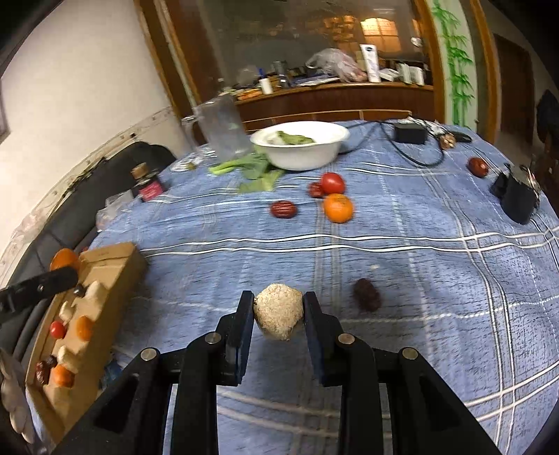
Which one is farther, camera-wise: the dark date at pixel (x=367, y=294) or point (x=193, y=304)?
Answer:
Point (x=193, y=304) sits farther back.
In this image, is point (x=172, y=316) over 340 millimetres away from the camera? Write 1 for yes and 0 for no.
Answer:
0
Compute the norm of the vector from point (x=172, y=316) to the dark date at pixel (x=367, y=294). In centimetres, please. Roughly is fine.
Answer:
About 18 centimetres.
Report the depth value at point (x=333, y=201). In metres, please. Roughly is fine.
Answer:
Point (x=333, y=201) sits about 0.21 metres away.
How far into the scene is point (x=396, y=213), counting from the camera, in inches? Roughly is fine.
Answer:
Depth: 8 inches.
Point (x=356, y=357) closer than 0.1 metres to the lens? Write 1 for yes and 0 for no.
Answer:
1
